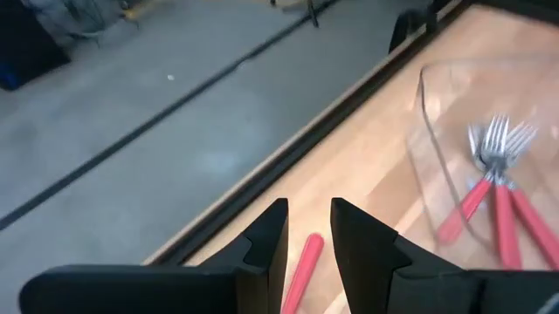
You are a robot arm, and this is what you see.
The point at (110, 56) from the point at (20, 70), distance (cm)? No need to be exact. Answer in a sentence.
=> That's roughly 59 centimeters.
the point at (110, 56) further than 100 centimeters from cam
True or false?
=> true
I'd like to know the distance between the point at (61, 31) and the point at (205, 40). Give it in cm. No need to be exact. Tell me briefly.
=> About 132 centimeters apart.
Answer this for the image: the point at (61, 31) closer to the camera than the point at (310, 169)? True or false?
=> false
